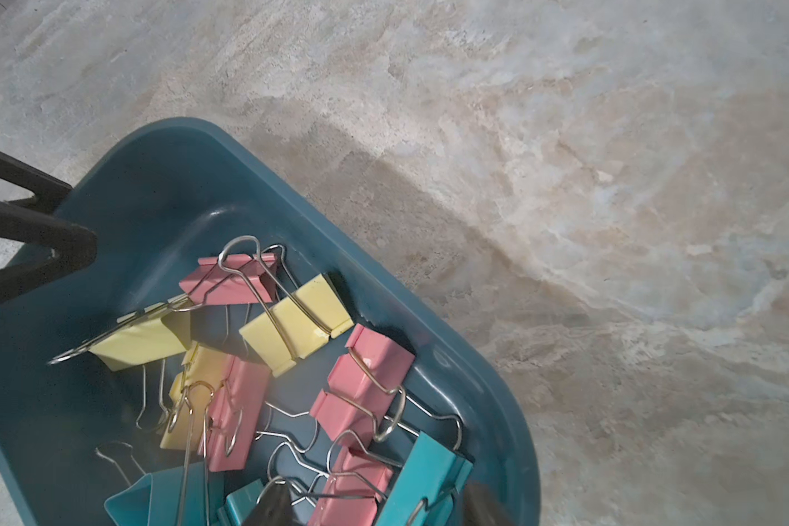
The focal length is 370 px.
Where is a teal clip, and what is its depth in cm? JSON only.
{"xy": [433, 476], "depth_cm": 16.0}
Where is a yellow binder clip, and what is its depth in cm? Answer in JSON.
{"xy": [308, 318], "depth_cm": 19.3}
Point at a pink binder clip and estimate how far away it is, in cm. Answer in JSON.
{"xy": [211, 286], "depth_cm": 21.1}
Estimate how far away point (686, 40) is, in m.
0.205
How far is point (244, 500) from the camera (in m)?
0.181
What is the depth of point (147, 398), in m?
0.219
